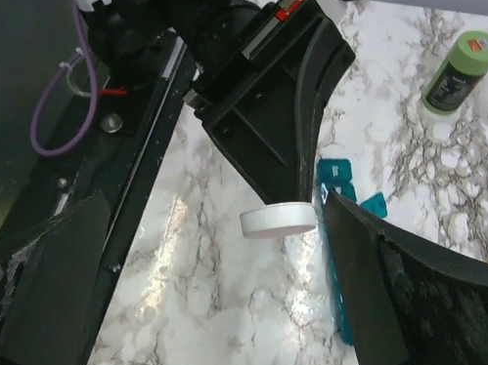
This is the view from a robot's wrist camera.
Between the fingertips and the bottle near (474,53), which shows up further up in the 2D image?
the bottle near (474,53)

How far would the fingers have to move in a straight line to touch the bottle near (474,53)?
428 millimetres

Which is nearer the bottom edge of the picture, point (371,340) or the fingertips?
point (371,340)

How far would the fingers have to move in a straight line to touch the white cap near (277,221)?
46 millimetres

